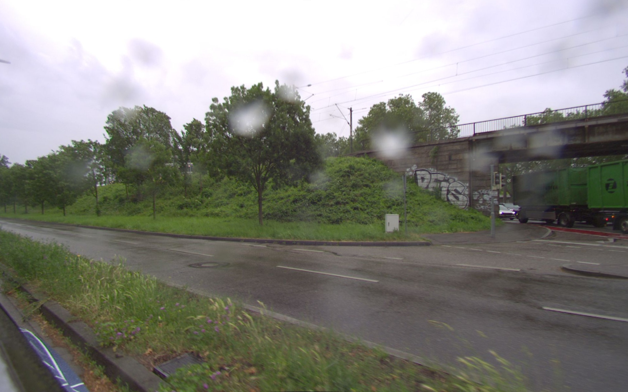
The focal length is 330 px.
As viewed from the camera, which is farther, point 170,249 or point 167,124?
point 167,124

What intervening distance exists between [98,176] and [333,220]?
115 feet

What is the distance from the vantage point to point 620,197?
56.4ft

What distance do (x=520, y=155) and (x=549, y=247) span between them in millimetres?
16866

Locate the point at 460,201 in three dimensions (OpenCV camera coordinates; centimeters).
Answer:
(1148, 46, 2477)

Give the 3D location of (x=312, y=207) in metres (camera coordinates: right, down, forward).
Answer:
(0.23, 0.88, 23.81)

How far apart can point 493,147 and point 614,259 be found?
16.7 metres

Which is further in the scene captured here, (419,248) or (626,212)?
(626,212)

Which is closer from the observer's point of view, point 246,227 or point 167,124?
point 246,227

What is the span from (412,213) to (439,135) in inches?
1563

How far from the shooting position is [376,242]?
544 inches

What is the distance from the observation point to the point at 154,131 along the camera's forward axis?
46.4 meters

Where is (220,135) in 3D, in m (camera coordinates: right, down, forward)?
(-5.01, -3.31, 18.54)

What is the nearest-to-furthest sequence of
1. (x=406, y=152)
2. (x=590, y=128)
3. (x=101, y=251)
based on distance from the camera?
1. (x=101, y=251)
2. (x=590, y=128)
3. (x=406, y=152)

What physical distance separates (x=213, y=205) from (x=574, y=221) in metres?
28.4

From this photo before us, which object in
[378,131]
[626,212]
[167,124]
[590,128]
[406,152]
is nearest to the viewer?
[626,212]

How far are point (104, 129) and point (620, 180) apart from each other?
51.7 meters

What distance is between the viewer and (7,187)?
214ft

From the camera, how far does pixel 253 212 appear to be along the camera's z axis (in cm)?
2510

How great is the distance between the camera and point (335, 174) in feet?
88.4

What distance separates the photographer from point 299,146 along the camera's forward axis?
1795 centimetres

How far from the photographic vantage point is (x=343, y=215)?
68.6 feet

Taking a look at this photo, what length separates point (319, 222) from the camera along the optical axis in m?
20.4
